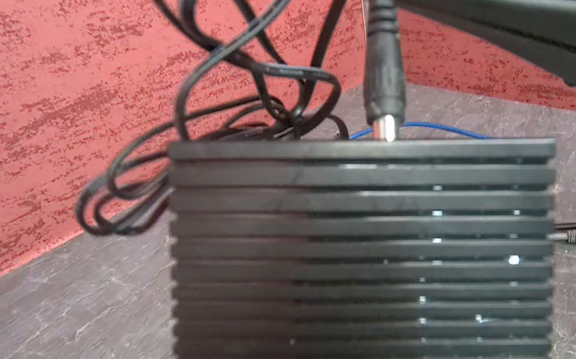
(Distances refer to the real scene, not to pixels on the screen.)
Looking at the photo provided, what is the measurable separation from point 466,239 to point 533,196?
0.013m

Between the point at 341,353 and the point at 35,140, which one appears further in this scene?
the point at 35,140

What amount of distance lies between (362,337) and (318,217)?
2.0 cm

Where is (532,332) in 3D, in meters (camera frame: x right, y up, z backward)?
(0.041, -0.024, -0.062)

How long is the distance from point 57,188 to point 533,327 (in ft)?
1.912

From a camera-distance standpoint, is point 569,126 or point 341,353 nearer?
point 341,353

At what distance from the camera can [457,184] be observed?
2.60 inches

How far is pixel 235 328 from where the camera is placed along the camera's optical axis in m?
0.071

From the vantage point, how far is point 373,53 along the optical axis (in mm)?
85

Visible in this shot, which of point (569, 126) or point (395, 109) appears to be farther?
point (569, 126)

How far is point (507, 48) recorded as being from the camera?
3.98 inches

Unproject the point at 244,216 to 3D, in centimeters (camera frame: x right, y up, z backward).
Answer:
(-0.7, -0.6, -7.3)

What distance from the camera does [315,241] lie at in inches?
2.75

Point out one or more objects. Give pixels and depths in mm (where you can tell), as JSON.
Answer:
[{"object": "plug", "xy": [383, 72]}, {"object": "switch", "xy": [361, 295], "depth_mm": 67}]

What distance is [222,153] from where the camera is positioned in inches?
2.87

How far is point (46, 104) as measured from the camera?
20.82 inches

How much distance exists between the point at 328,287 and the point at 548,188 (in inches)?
1.60

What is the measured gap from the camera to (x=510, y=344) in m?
0.062
